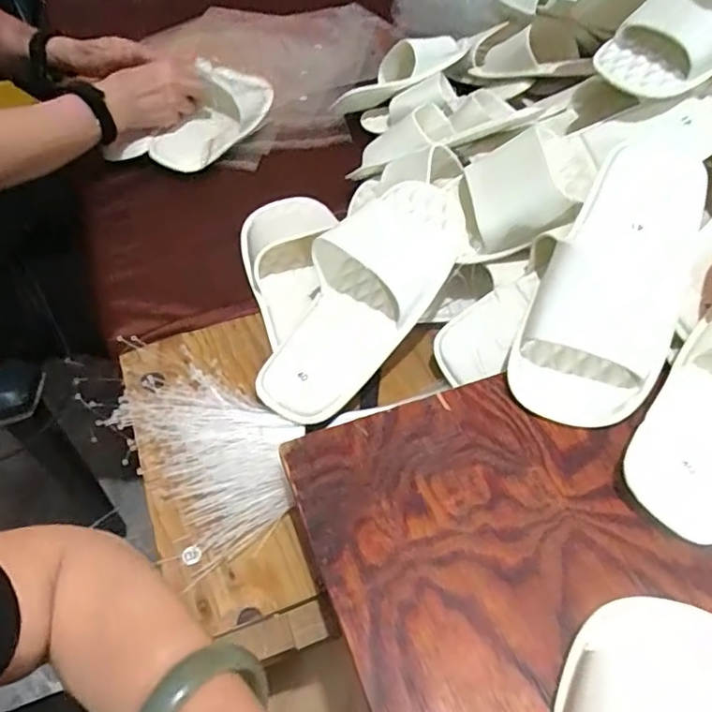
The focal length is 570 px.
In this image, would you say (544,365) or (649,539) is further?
(544,365)

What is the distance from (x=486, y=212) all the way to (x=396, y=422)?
0.213 m

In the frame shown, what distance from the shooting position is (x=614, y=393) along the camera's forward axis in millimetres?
422

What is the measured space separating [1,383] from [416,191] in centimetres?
55.6

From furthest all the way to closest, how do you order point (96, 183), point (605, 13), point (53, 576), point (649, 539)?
point (96, 183), point (605, 13), point (649, 539), point (53, 576)

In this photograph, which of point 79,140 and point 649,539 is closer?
point 649,539

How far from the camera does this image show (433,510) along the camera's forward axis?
377 millimetres

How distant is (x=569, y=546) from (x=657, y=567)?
0.052m

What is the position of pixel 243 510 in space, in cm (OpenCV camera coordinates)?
(-8.2, 11.1, 41.6)

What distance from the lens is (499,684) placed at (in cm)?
30.9

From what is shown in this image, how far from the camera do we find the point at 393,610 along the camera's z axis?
0.333 m

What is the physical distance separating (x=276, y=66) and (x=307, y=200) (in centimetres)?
33.6

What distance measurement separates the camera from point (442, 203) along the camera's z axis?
1.775 ft

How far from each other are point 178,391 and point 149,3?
1148 mm

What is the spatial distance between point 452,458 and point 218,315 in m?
0.280

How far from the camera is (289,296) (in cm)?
56.7

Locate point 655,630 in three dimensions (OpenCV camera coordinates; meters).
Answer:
(0.157, 0.143, 0.301)

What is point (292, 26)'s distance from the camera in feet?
3.451

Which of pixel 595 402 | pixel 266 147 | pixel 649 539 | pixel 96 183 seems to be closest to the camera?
pixel 649 539

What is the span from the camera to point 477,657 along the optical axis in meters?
0.318

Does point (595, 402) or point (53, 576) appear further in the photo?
point (595, 402)

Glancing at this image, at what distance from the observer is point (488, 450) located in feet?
1.336

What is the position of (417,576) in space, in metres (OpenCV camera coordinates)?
(0.037, 0.133, 0.347)
